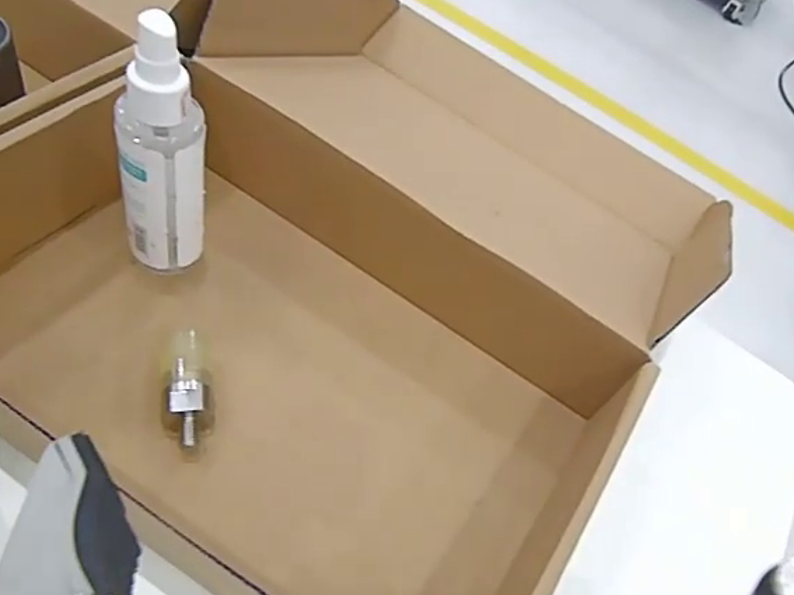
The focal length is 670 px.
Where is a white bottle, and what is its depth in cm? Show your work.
Pixel: (158, 118)
Opposite edges: (116, 140), (205, 140)
Size in the image = 205 - 116 = 89 px
Actual size ≈ 3.9 cm
Distance = focal length * actual size / size in the image = 670 * 3.9 / 89 = 29.4 cm
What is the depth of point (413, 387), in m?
0.391
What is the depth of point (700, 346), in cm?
47.9
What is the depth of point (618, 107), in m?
1.904
